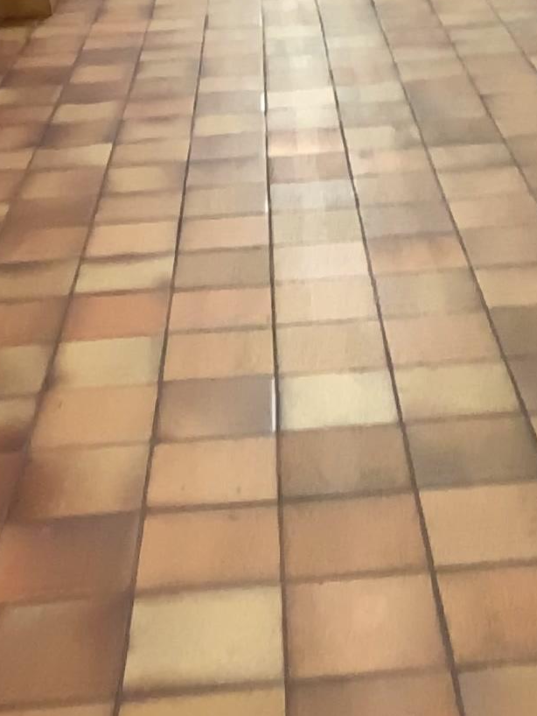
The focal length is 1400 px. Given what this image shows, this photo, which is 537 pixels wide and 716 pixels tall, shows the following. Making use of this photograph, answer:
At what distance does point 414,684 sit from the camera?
2066mm

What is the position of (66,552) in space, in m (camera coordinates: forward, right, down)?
(2.45, -0.35, 0.34)

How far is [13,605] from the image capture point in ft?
7.62

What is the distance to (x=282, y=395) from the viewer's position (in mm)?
2911

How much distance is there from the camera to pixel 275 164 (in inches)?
168

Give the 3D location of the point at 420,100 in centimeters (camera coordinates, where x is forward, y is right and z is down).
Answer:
(477, 52, -89)

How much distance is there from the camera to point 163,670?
84.1 inches

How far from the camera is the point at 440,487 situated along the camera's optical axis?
2552mm

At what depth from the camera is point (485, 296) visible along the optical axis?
330 centimetres

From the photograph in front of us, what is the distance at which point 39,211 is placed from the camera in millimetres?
4040

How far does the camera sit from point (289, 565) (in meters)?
2.37
